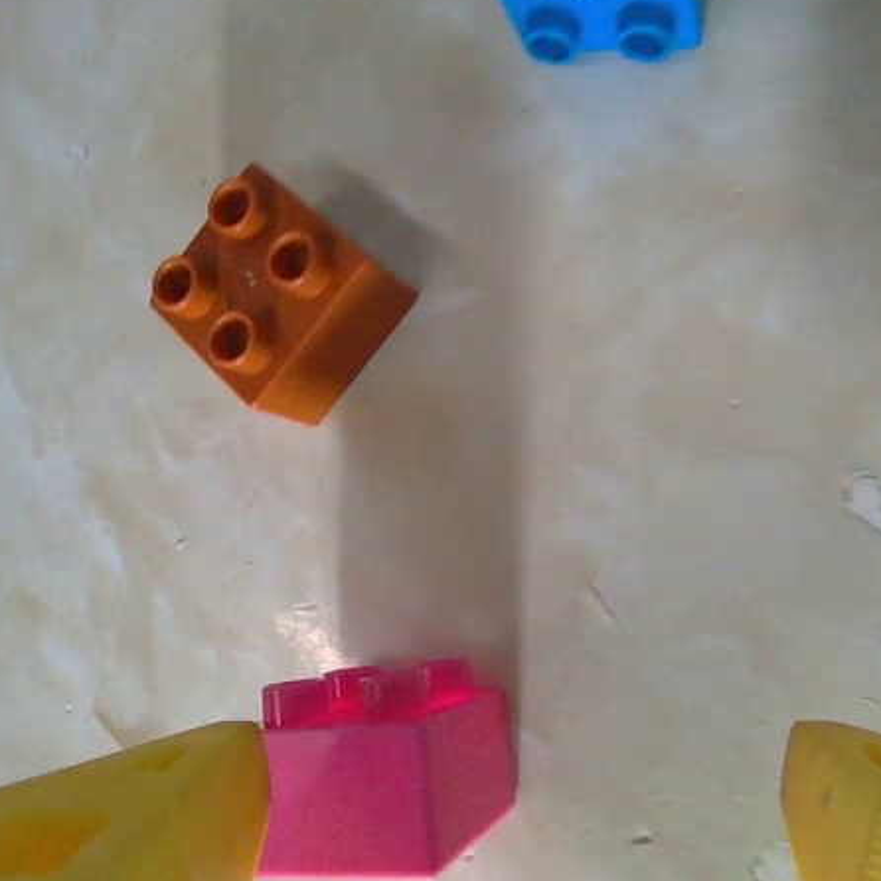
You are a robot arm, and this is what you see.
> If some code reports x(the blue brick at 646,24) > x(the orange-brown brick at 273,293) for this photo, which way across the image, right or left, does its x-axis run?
Right.
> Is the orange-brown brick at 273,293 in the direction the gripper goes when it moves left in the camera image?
Yes.
